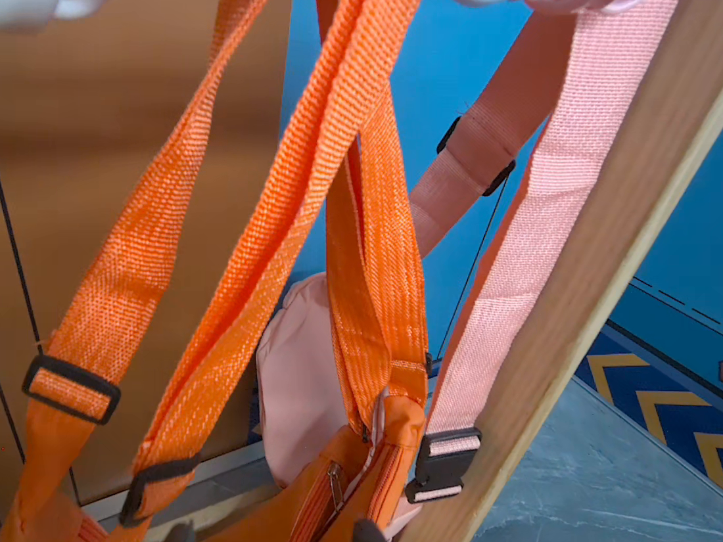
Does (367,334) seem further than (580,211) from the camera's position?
No

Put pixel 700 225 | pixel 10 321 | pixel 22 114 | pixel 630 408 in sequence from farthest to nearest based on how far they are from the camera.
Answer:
1. pixel 630 408
2. pixel 700 225
3. pixel 10 321
4. pixel 22 114

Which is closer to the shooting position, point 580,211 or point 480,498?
point 580,211

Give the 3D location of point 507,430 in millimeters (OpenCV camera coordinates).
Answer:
(92, 99, 308)

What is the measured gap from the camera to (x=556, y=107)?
214mm

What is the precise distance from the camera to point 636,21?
20.6 cm

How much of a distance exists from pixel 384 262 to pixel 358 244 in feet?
0.056

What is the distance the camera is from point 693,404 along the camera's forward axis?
29.32 inches

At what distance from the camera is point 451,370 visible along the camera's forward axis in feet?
0.935

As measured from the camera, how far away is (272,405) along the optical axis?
1.321ft

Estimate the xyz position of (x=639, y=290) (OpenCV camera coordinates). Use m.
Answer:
(0.417, 0.032, 0.780)

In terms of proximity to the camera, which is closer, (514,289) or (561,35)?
(561,35)

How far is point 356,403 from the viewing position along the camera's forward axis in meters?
0.278

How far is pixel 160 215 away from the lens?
0.405ft

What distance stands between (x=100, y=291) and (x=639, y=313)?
83.1cm

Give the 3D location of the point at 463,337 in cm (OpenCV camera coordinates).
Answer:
(5.6, 3.7, 27.3)

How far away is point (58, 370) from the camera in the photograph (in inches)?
5.11

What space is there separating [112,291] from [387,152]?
0.103 m

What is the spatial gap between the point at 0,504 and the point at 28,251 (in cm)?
26.3

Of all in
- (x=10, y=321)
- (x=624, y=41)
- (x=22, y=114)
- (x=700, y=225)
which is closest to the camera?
(x=624, y=41)

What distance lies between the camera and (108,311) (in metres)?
0.129

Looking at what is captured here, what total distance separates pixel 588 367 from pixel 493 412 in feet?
2.050

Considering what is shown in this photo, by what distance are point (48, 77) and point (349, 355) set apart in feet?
0.767
